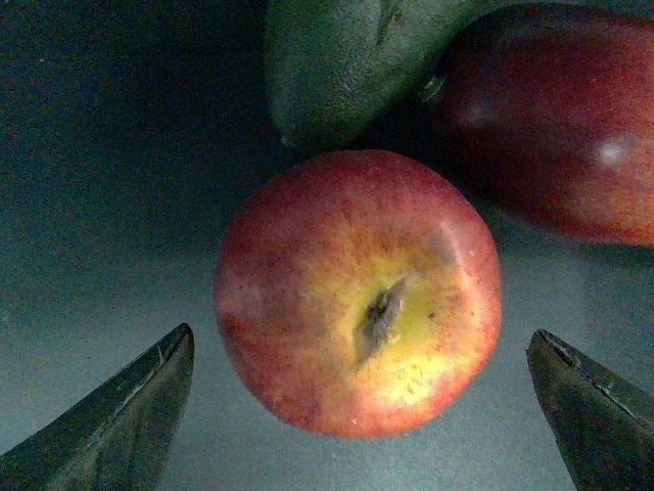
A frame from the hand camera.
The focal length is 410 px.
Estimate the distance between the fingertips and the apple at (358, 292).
Approximately 2.4cm
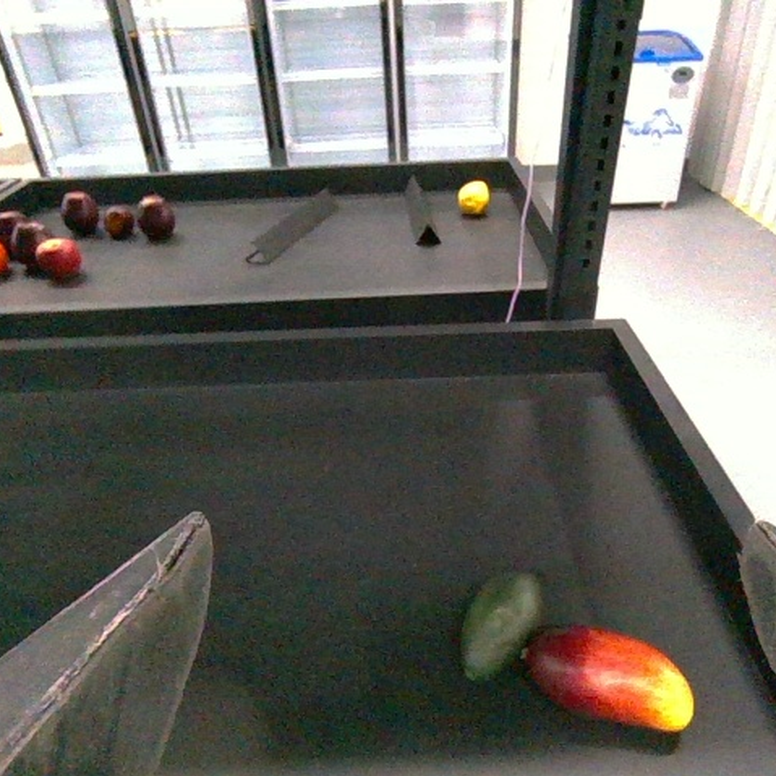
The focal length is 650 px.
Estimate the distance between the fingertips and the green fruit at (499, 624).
Approximately 42.6cm
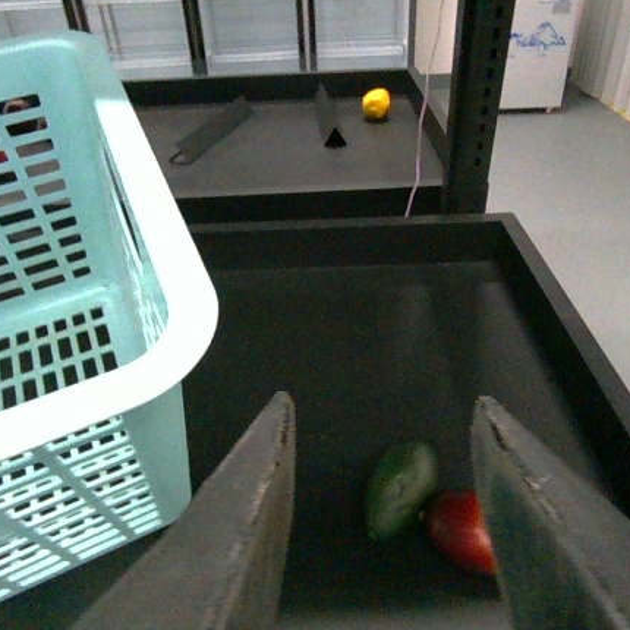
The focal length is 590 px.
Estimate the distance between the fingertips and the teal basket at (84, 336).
Approximately 38.2cm
